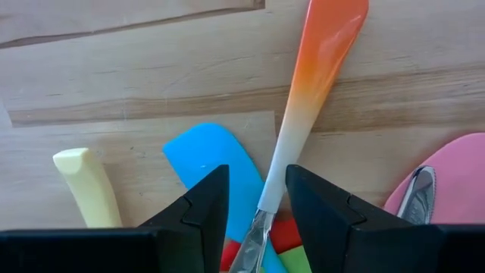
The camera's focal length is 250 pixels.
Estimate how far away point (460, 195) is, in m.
0.110
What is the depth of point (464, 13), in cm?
9.0
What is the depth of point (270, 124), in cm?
11.7
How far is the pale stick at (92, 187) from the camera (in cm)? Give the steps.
Physical size ≈ 2.1 cm
Endpoints: (74, 197), (108, 180)
Size in the image = √((108 - 74)² + (197 - 180)²) = 38 px
Depth = focal length × physical size / size in the image = 250 × 2.1 / 38 = 13.8 cm
